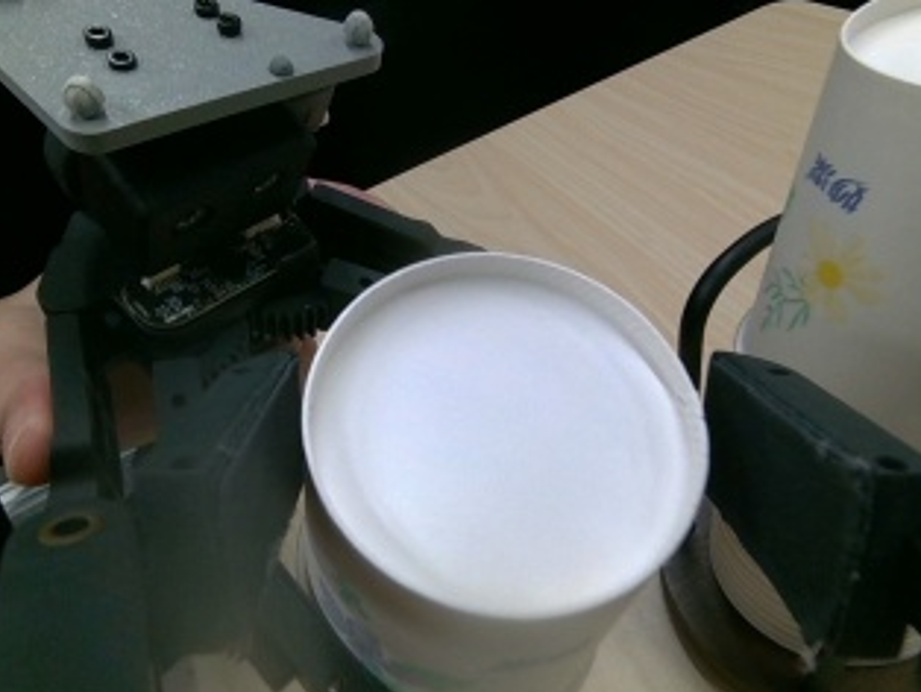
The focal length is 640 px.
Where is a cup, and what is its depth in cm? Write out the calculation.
Location: (503, 417)
Opposite edges: (311, 474), (701, 482)
Span in pixels = √((701 − 311)² + (482 − 474)²) = 390 px
True span ≈ 5.0 cm
Depth = focal length × true span ÷ span in pixels = 640 × 5.0 ÷ 390 = 8.2 cm
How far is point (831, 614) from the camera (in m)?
0.073
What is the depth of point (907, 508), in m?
0.067
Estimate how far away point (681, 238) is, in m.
0.369
